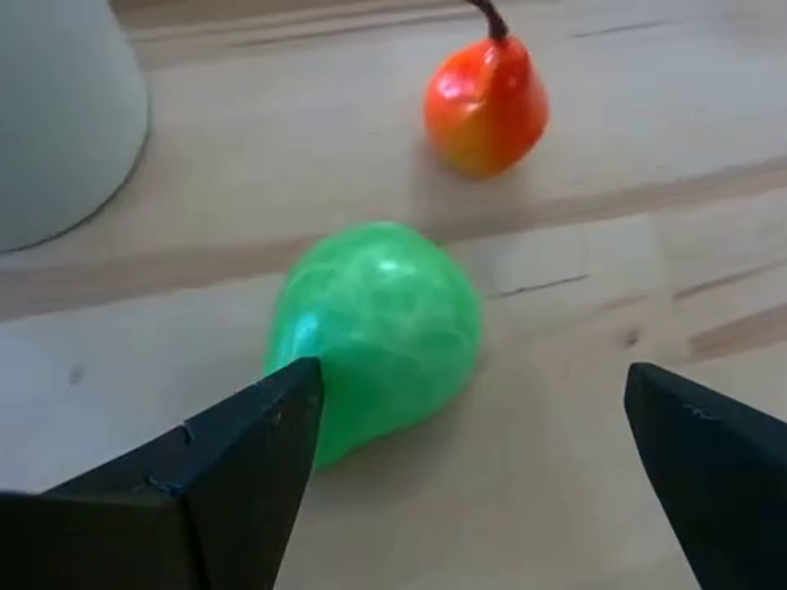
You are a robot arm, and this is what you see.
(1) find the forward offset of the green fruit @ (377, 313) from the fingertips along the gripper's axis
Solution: 8 millimetres
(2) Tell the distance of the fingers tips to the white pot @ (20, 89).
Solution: 99 millimetres
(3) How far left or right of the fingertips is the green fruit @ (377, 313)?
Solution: Left: 20 millimetres
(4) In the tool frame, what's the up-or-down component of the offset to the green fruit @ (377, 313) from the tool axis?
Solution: Up: 14 millimetres
